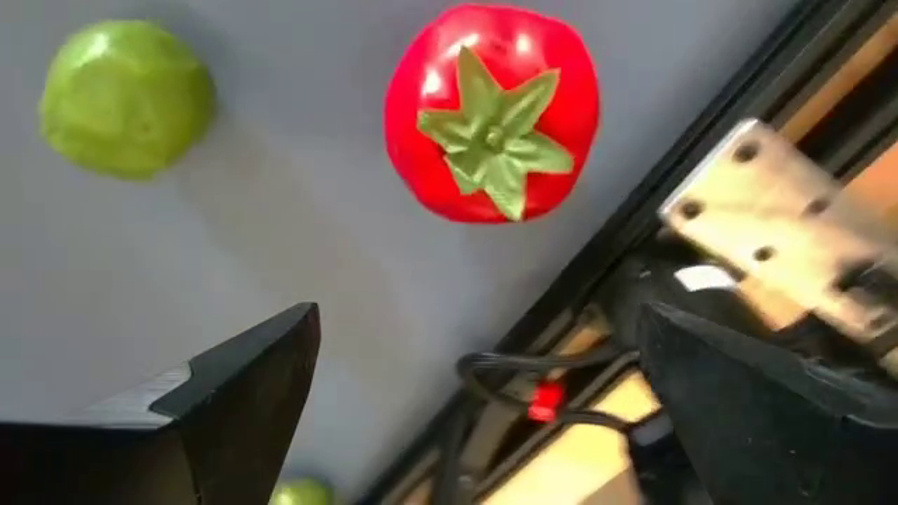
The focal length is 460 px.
Estimate how much forward motion is left before the fingertips come level with the small round lime-green fruit @ (129, 91). Roughly is fine.
Looks like 47 mm.

so is the small round lime-green fruit @ (129, 91) left of the tool tip or what
yes

